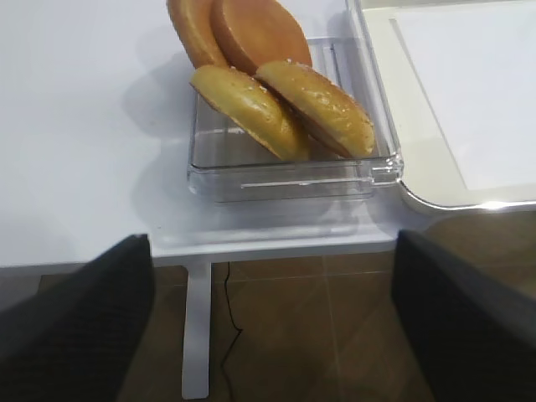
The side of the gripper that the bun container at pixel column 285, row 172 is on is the right.
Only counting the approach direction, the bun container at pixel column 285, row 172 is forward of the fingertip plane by 0.133 meters.
